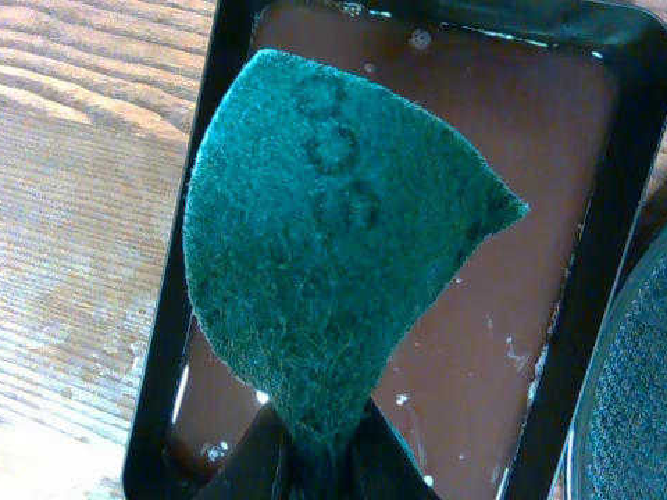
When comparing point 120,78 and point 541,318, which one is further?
point 120,78

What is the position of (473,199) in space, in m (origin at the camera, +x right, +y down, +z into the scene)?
(0.025, -0.009, 0.081)

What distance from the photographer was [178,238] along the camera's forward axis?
20.1 centimetres

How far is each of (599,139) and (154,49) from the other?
225mm

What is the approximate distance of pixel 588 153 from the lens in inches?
8.22

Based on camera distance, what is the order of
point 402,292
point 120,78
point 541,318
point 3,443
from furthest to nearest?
point 3,443 → point 120,78 → point 541,318 → point 402,292

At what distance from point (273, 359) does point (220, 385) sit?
7.07 inches

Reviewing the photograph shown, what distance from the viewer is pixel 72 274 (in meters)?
0.249

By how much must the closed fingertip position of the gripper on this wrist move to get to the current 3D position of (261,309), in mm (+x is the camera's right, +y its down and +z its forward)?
(-8, -24, -22)

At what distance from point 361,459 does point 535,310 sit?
6.99 inches

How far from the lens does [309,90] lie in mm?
79

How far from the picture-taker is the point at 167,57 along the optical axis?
0.773 feet

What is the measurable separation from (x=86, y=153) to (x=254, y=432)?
0.747 feet

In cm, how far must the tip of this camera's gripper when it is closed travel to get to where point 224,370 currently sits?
15.4

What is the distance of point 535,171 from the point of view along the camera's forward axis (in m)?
0.213

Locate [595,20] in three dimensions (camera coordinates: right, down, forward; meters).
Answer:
(0.106, -0.093, 0.184)

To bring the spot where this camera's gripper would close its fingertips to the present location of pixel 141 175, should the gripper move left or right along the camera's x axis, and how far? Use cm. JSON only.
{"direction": "left", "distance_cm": 10.1}

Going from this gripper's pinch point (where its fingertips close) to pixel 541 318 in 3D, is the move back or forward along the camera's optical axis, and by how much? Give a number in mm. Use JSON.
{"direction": "forward", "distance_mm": 121}

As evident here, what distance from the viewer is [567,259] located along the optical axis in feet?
0.699

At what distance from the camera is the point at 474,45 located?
212 millimetres

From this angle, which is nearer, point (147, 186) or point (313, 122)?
point (313, 122)

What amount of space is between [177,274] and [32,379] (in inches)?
5.09

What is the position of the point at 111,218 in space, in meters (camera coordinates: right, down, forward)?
(-0.122, -0.017, 0.245)

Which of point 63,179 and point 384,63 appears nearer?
point 384,63

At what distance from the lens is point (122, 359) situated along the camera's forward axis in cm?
24.9

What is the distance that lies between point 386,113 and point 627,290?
0.182 m

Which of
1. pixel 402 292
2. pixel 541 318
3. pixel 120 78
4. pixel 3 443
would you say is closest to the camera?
pixel 402 292
